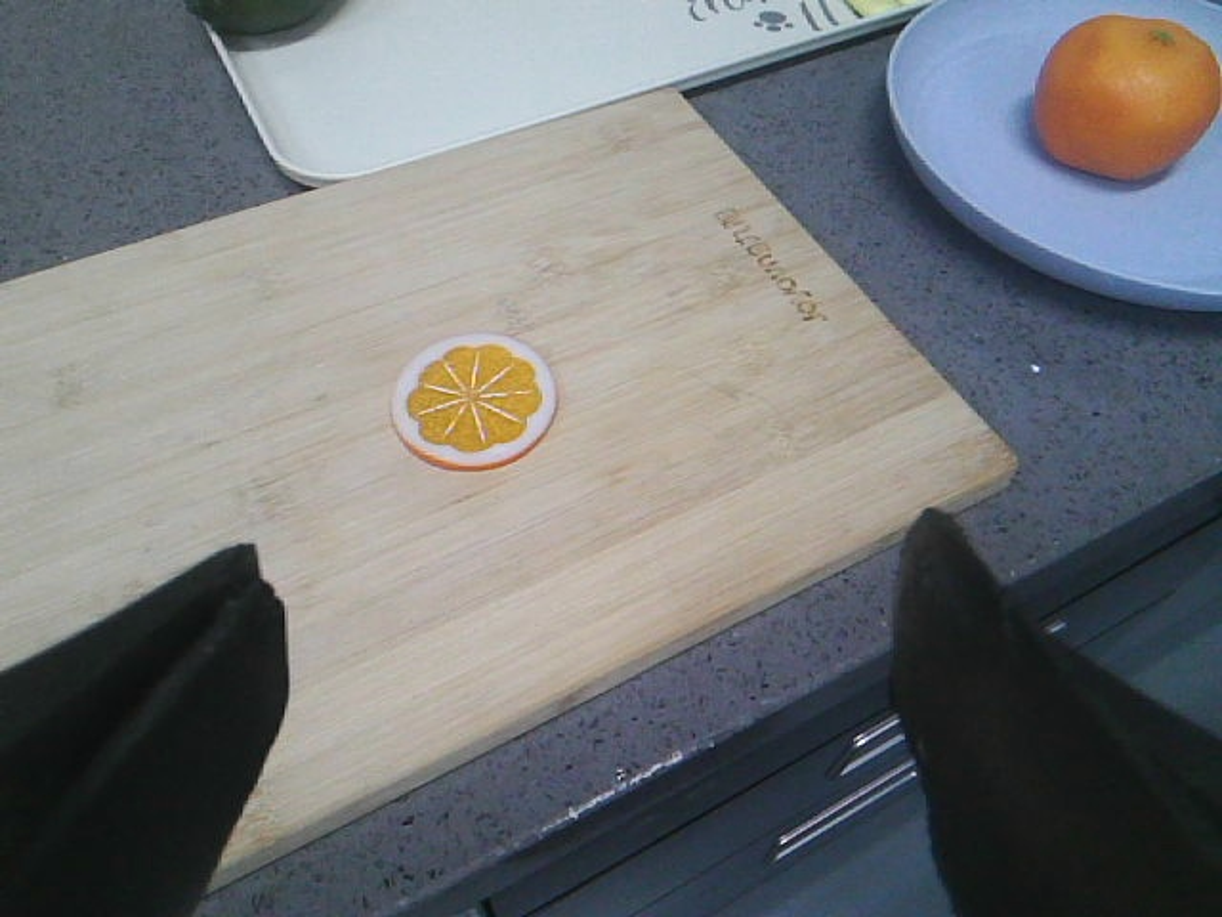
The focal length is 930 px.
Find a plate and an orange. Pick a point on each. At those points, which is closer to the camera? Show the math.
Plate: at (1121, 239), depth ≈ 39.3 cm
Orange: at (472, 405), depth ≈ 32.6 cm
Compare the depths: 32.6 < 39.3
Closer: orange
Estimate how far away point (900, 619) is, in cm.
10.7
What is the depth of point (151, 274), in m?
0.361
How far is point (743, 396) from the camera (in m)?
0.337
